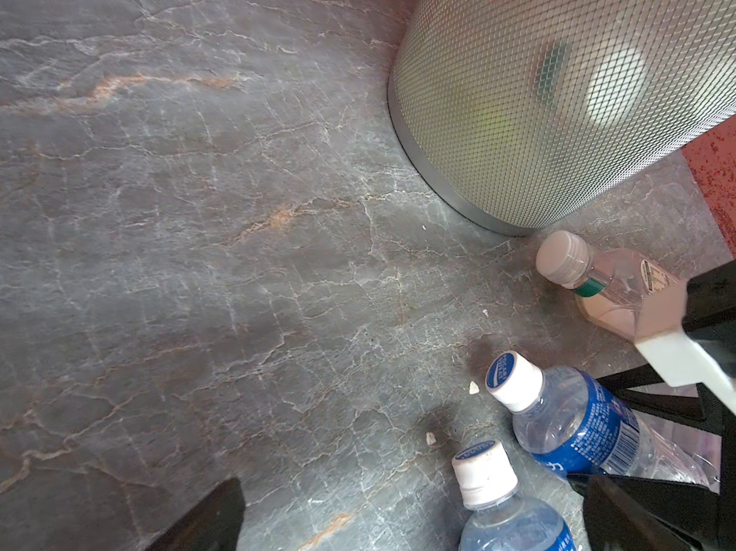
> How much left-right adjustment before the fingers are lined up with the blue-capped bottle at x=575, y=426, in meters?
Around 0.098 meters right.
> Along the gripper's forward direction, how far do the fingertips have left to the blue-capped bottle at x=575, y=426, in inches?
Something like 3.5 inches.
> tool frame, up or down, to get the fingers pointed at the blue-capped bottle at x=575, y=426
Move down.
